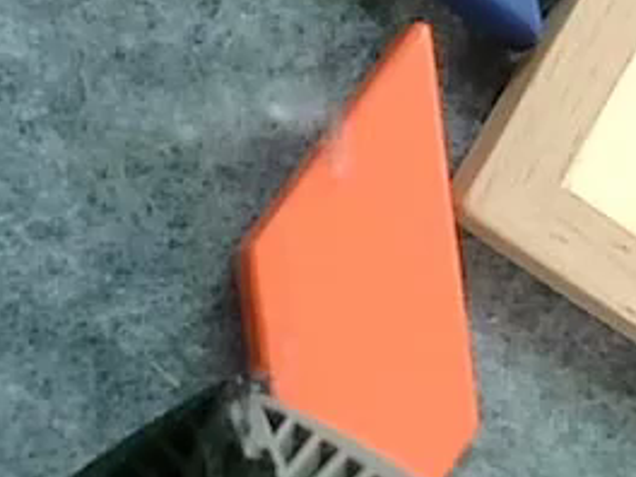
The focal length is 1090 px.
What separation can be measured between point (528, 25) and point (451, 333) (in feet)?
0.121

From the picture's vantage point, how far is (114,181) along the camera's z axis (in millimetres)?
123

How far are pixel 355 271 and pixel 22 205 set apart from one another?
38 mm

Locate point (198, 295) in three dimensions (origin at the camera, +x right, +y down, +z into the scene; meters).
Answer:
(-0.014, 0.007, 0.126)

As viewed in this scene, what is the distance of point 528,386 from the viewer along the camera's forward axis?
0.449 ft

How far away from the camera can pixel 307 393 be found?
120mm

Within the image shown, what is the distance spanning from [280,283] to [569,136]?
0.125ft

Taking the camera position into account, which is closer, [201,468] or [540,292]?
[201,468]

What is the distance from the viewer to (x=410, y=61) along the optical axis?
0.403 feet

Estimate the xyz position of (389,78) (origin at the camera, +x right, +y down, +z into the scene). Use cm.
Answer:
(0.8, -1.8, 12.2)

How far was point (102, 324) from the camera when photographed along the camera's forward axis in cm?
12.3

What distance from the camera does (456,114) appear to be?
0.439 ft

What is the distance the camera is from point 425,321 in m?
0.124

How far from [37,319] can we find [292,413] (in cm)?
3.1

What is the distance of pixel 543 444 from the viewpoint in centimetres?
13.7

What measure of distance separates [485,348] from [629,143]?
31mm

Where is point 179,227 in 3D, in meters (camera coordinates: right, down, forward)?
(-0.016, -0.001, 0.125)

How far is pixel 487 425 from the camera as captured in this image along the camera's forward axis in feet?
0.445
